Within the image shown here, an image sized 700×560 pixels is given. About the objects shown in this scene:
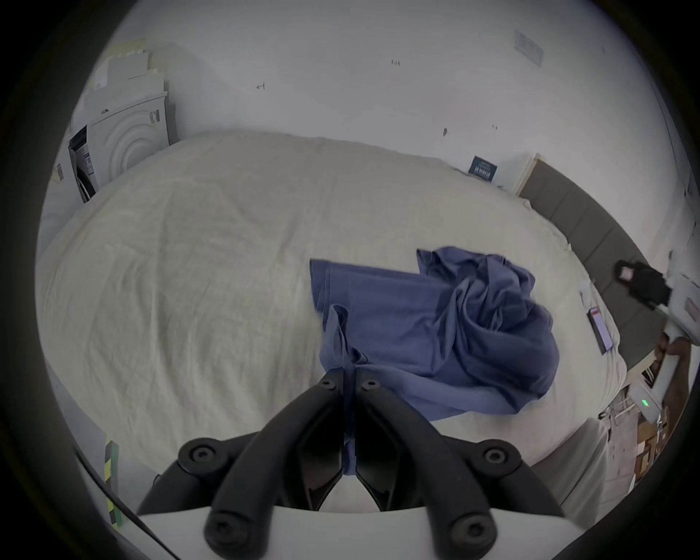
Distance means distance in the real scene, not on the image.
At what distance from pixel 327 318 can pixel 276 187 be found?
0.326 m

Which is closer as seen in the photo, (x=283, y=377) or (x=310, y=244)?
(x=283, y=377)

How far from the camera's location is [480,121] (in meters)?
0.738

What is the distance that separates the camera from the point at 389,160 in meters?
0.691

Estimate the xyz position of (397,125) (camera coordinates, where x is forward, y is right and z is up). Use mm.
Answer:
(839, 238, 784)

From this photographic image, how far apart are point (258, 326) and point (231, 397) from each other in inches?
3.26

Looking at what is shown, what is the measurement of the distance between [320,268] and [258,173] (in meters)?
0.354

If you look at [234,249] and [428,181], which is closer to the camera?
[234,249]

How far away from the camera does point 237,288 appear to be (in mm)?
234

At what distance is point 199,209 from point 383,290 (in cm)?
37.2

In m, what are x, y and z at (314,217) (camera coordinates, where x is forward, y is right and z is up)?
(0.347, -0.064, 0.110)

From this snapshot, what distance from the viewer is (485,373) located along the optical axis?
7.44 inches

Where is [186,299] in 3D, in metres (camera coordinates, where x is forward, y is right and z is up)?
(0.208, -0.209, -0.024)

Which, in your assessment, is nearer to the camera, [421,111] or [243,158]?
[243,158]

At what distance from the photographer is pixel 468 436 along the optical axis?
163mm

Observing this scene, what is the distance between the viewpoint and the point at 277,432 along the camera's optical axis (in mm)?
55

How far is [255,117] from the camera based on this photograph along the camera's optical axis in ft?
2.619

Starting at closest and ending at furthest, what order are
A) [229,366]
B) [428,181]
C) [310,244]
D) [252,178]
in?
[229,366] → [310,244] → [252,178] → [428,181]

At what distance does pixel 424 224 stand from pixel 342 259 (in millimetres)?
216

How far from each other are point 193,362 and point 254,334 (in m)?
0.077

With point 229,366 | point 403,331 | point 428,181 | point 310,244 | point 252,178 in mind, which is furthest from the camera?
point 428,181

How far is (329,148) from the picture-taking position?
0.689 metres

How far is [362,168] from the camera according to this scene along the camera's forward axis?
22.15 inches
